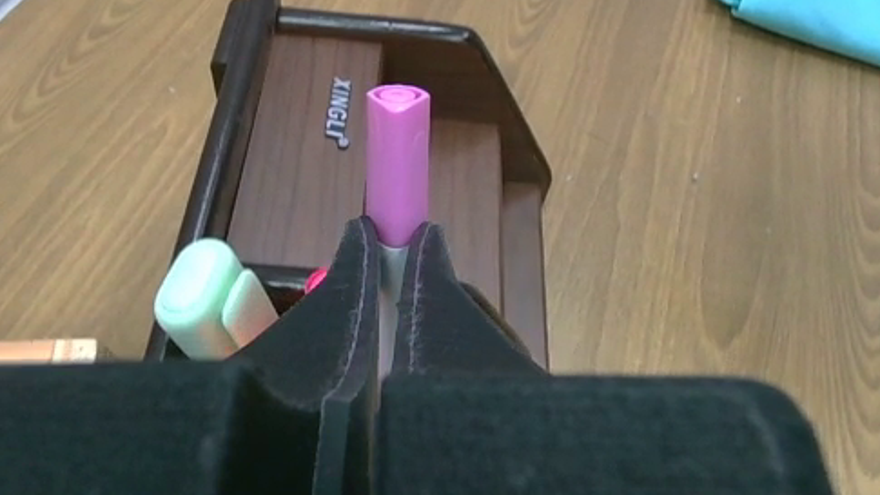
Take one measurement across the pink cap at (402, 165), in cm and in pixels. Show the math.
Physical span ≈ 1.2 cm
Opposite edges: (367, 165), (429, 165)
Span in pixels = 429 - 367 = 62 px
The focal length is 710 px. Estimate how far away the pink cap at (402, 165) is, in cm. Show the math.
Distance = focal length · physical span / span in pixels = 710 · 1.2 / 62 = 13.7 cm
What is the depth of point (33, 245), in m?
0.34
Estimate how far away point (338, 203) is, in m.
0.21
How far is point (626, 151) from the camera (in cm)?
39.4
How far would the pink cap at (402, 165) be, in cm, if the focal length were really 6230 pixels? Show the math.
Distance = focal length · physical span / span in pixels = 6230 · 1.2 / 62 = 120.6 cm
